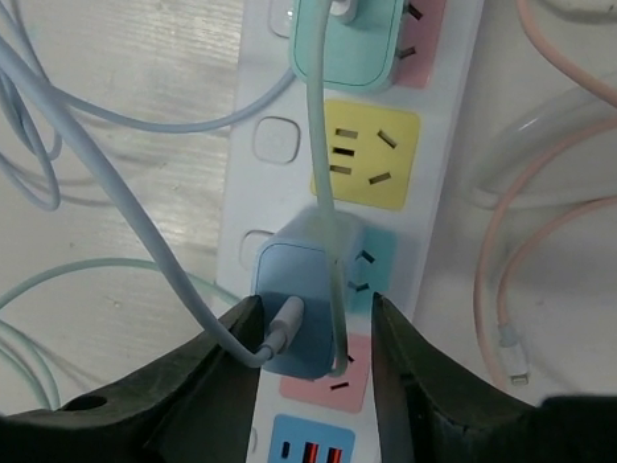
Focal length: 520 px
- Please determine how far apart point column 344, row 344 and the white power strip at column 260, row 203 are. Give it in millimeters. Answer in a sentence.
- A string stretched from point column 344, row 344 to the white power strip at column 260, row 203 would measure 69 mm.
- How much extra depth does point column 478, row 135 have over the blue plug at column 304, row 290 (millimeters)? Answer in a sentence.
- With the blue plug at column 304, row 290 set to zero depth, point column 478, row 135 sits at 54 mm.
- Guess how far the green plug at column 353, row 11 is from the lens. Give it in millimeters. Answer in a sentence.
- The depth of the green plug at column 353, row 11 is 128 mm.
- Point column 271, row 99 vs point column 393, row 442: how much deeper into the scene is the first (millimeters)? Answer in a sentence.
- The difference in camera distance, point column 271, row 99 minus point column 393, row 442, is 90 mm.
- Estimate the camera's range to the white power strip at column 260, row 203. Give it in millimeters. Answer in a sentence.
- The distance between the camera and the white power strip at column 260, row 203 comes out to 192 mm.
- What's the range from the camera to point column 1, row 205 (millimeters)? Answer in a sentence.
- The distance between the camera and point column 1, row 205 comes out to 247 mm.
